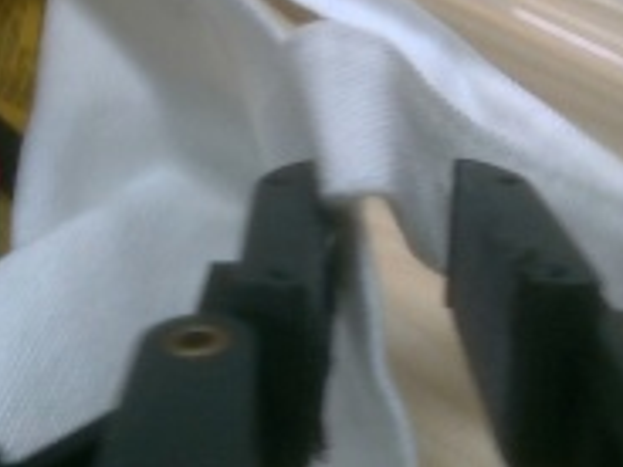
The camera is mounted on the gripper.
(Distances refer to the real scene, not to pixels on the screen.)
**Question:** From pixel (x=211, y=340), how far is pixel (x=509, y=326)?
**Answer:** Measured point to point, pixel (x=211, y=340) and pixel (x=509, y=326) are 3.0 centimeters apart.

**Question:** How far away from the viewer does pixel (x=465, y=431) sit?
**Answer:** From where the picture was taken, pixel (x=465, y=431) is about 15.3 centimeters away.

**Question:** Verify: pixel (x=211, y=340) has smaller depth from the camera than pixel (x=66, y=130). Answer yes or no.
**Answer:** Yes

